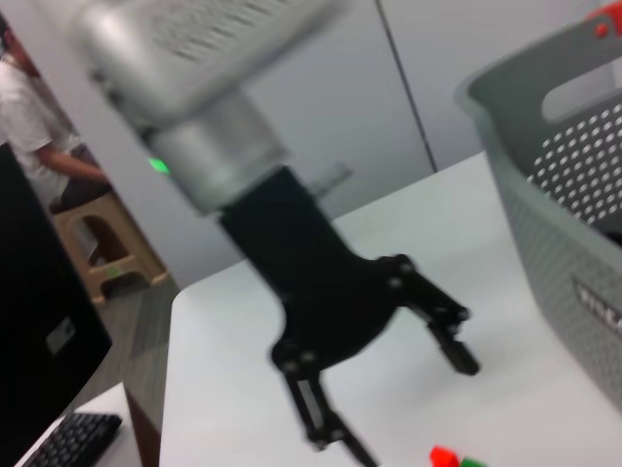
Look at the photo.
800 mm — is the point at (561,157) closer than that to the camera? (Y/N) Y.
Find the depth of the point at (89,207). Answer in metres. 2.481
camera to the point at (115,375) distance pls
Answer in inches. 80.7
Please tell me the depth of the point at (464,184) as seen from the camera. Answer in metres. 0.707
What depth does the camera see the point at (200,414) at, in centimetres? 55.5
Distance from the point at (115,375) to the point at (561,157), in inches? 73.5
